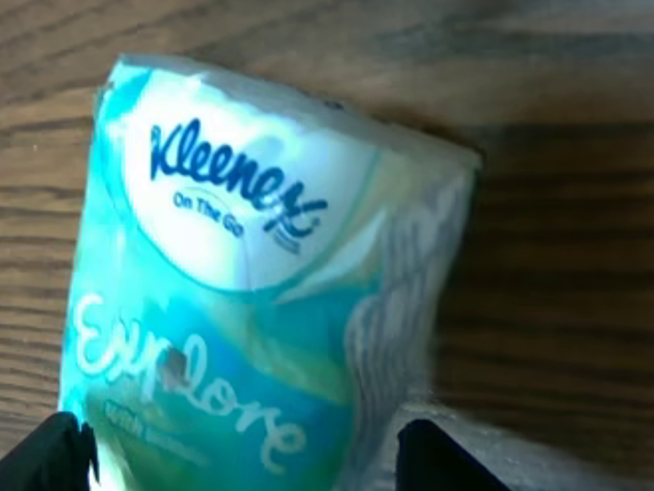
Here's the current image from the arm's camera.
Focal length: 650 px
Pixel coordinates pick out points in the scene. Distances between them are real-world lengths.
point column 32, row 446 to point column 289, row 8 straight line = 79mm
point column 392, row 10 to point column 239, row 406 straight line = 66mm
point column 549, row 255 to point column 422, row 249 straight line = 26mm
foreground pick, point column 289, row 8 vs point column 160, row 418 = point column 160, row 418
point column 32, row 446 depth (from camera) = 77mm
point column 392, row 10 depth estimate = 104mm
depth reading for point column 422, row 249 = 88mm
point column 239, row 406 depth value = 85mm
